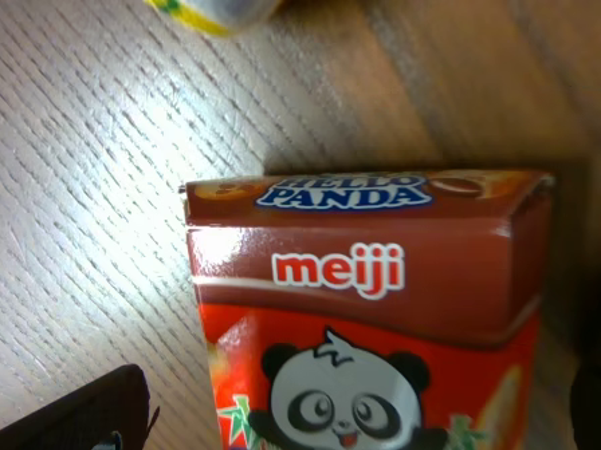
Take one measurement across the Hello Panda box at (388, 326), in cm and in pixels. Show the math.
Physical size ≈ 6.6 cm
Edges: (205, 329), (537, 324)
Apparent size = √((537 - 205)² + (329 - 324)²) = 332 px
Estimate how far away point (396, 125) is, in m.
0.109
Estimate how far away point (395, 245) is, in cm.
7.3
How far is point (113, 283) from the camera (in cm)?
13.6
